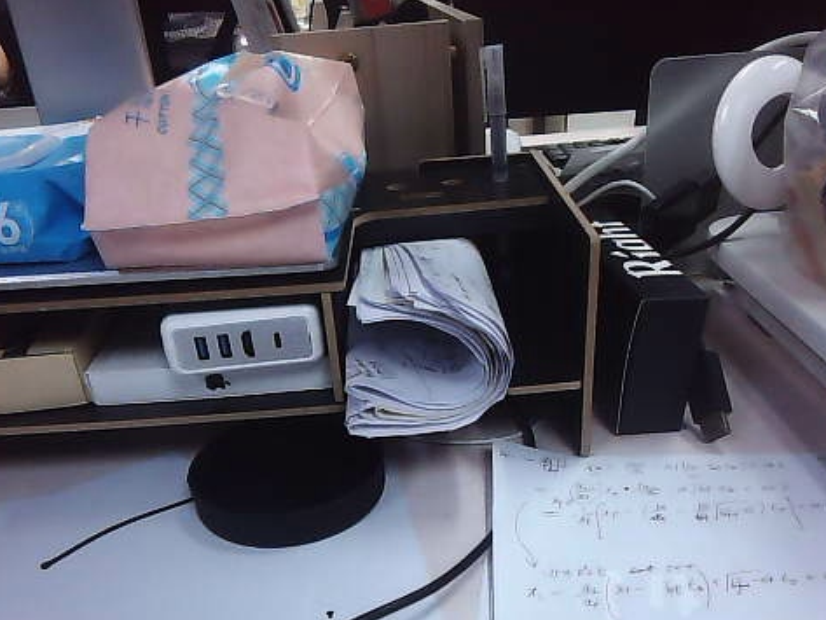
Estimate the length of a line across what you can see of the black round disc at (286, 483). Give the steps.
Physical size ≈ 9.5 cm
Edges: (191, 496), (385, 470)
Size in the image = √((385 − 191)² + (496 − 470)²) = 196 px
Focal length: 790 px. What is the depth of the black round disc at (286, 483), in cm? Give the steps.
Distance = focal length × physical size ÷ size in the image = 790 × 9.5 ÷ 196 = 38.3 cm
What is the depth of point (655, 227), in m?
0.613
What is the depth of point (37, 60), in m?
0.467
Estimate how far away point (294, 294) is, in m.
0.381
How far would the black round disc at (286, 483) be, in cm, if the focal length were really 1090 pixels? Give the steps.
Distance = focal length × physical size ÷ size in the image = 1090 × 9.5 ÷ 196 = 52.8 cm
